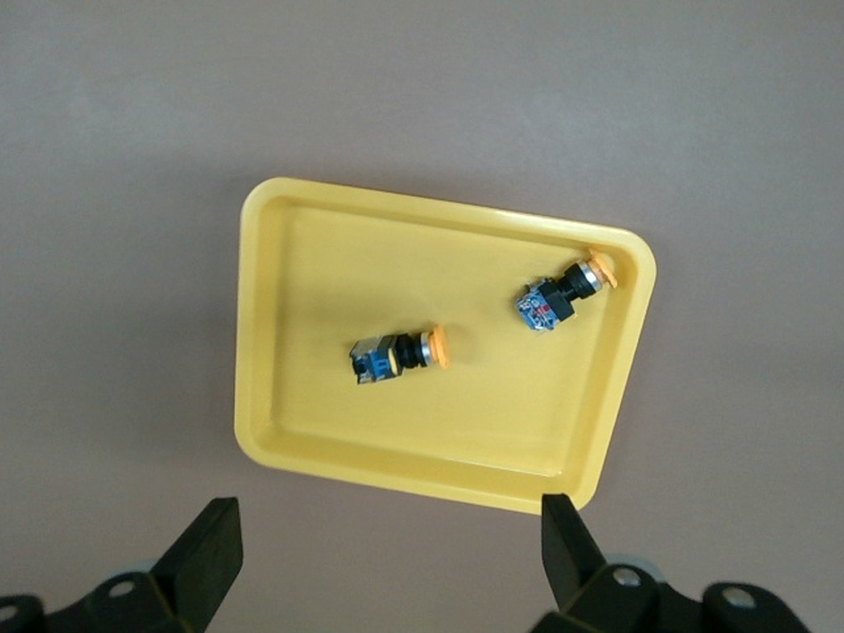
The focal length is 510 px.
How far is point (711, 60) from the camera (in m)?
0.372
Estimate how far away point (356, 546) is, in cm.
52.5
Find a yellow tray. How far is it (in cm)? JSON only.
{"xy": [264, 330], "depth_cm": 45.4}
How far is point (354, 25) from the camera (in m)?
0.390
